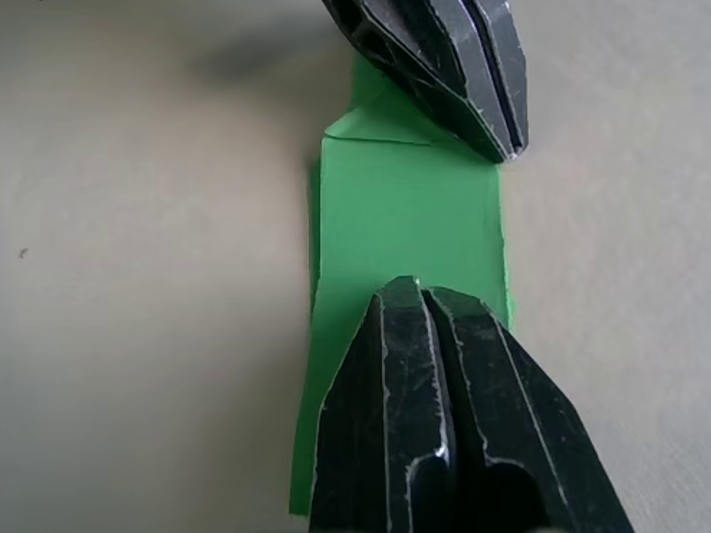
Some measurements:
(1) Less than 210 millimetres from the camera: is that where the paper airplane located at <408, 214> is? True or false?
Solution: true
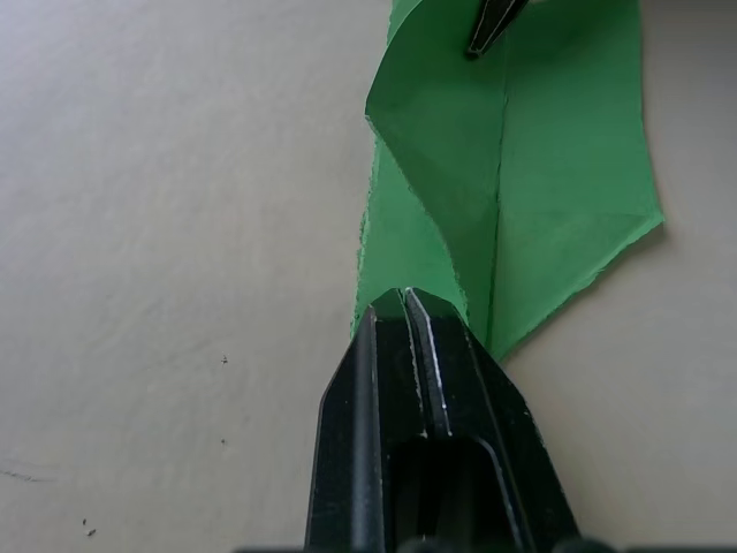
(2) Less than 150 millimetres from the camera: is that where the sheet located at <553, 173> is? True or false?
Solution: true
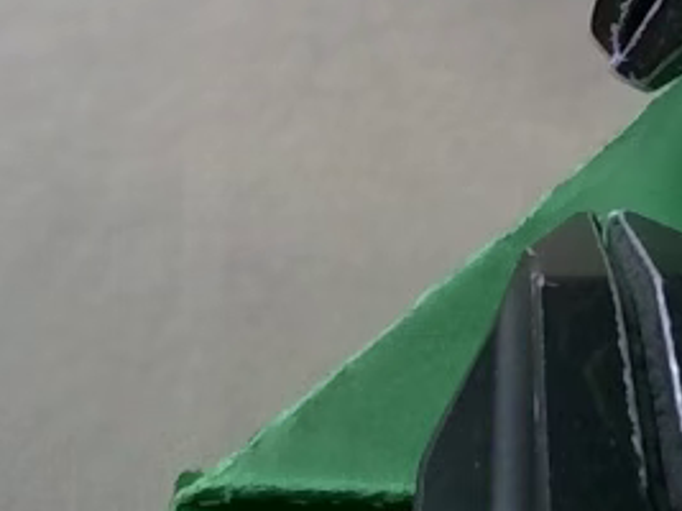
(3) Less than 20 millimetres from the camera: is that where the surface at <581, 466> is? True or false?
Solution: false
